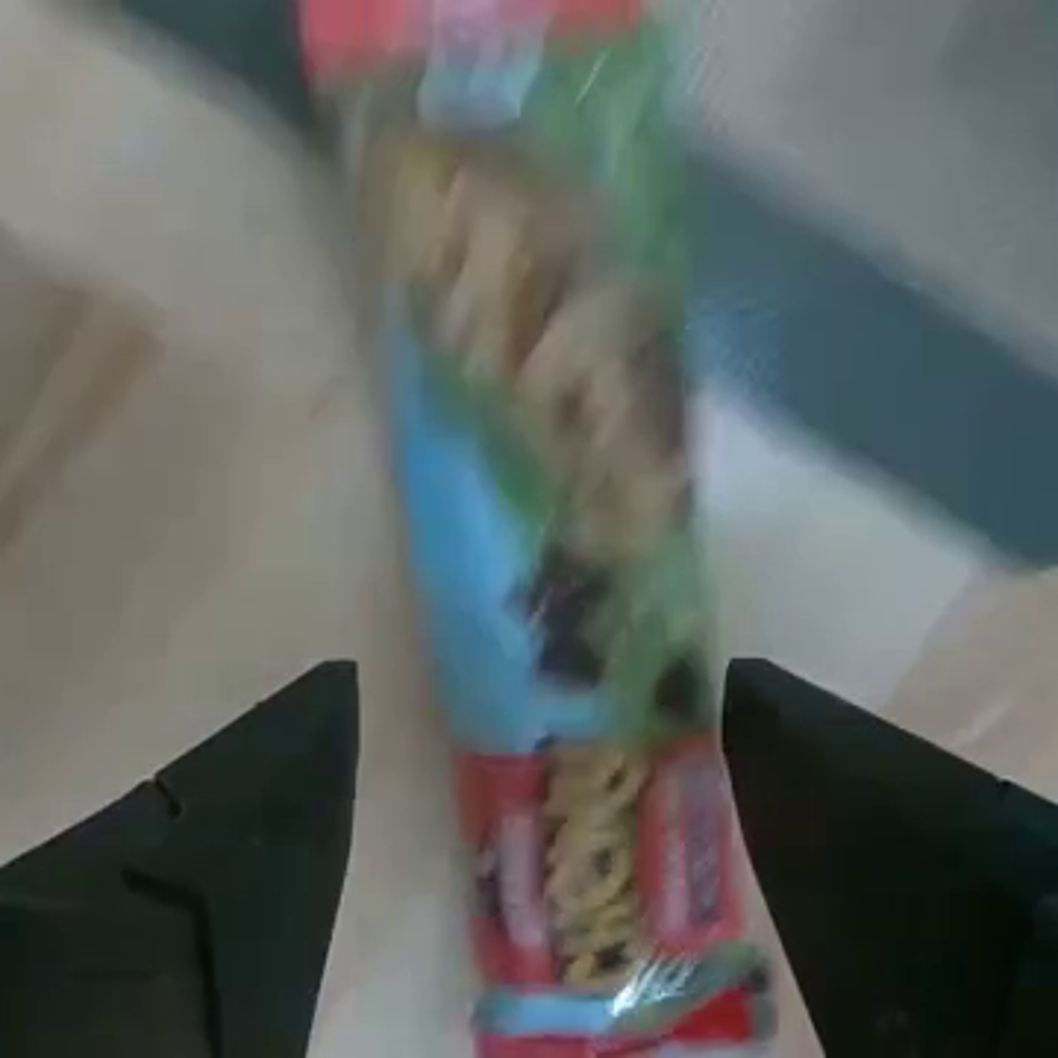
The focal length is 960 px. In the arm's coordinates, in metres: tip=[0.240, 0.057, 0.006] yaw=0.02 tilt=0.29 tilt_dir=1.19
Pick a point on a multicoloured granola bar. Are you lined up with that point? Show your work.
Multicoloured granola bar: at (536, 468)
Spot straight below the gripper: (537, 688)
Error right in the image ≈ -0.001 m
Error up in the image ≈ 0.026 m
Image right, in the arm's axes = (cos(yaw), sin(yaw)) = (cos(0.02), sin(0.02)) = (1.000, 0.020)
Image up, in the arm's axes = (-sin(yaw), cos(yaw)) = (-0.020, 1.000)
Move = error right · image right + error up · image up = -0.001 · (1.000, 0.020) + 0.026 · (-0.020, 1.000) = (-0.002, 0.026) m
New position = tip + move = (0.240, 0.057) + (-0.002, 0.026) = (0.238, 0.083) m
Length of the move = √((-0.002)² + 0.026²) = 0.026 m
Lined up (within 0.02 m)? 0.026 ≥ 0.02, so no
